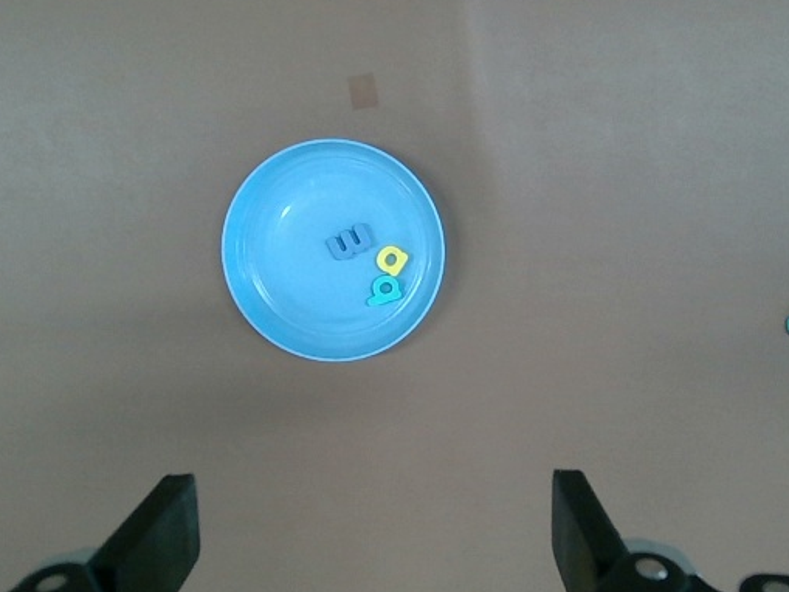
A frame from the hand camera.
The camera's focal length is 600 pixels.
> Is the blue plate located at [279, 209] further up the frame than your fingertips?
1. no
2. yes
2.
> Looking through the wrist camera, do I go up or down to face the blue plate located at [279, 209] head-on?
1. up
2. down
1.
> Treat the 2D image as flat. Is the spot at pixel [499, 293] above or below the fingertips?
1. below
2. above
2.
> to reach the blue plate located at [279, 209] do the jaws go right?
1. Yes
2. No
2.
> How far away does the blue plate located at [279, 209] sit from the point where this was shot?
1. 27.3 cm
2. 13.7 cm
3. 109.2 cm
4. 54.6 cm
4.
